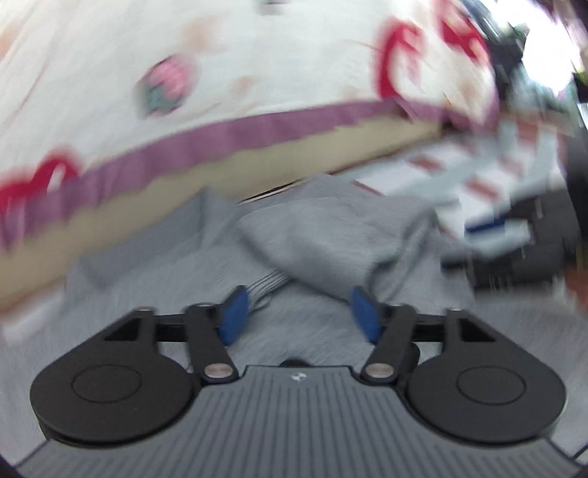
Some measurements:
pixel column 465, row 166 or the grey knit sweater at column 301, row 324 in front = the grey knit sweater at column 301, row 324
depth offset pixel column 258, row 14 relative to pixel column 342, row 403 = 0.21 m
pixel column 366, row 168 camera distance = 0.47 m
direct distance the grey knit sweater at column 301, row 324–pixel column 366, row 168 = 0.34 m
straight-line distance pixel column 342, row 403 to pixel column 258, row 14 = 0.38 m
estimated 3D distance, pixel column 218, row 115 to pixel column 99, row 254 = 0.24 m
